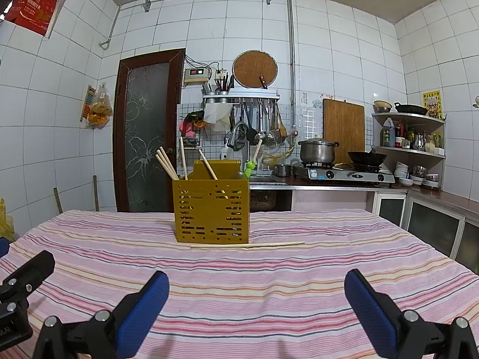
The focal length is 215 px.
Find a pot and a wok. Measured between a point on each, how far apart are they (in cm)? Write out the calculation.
Pot: pixel (317, 150), depth ~ 132.9 cm
Wok: pixel (365, 157), depth ~ 137.6 cm
Offset in the image plane ~ 39.0 cm
Depth offset = 137.6 - 132.9 = 4.7 cm
Straight-line distance = sqrt(offset in the image plane**2 + depth offset**2) = sqrt(39.0**2 + 4.7**2) = 39.3 cm
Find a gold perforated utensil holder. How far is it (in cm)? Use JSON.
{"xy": [211, 212], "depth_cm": 40.9}
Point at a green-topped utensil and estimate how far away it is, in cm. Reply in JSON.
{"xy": [249, 166], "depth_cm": 44.0}
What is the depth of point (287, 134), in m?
1.618
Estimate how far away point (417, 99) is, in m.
1.533
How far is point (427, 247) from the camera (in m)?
0.336
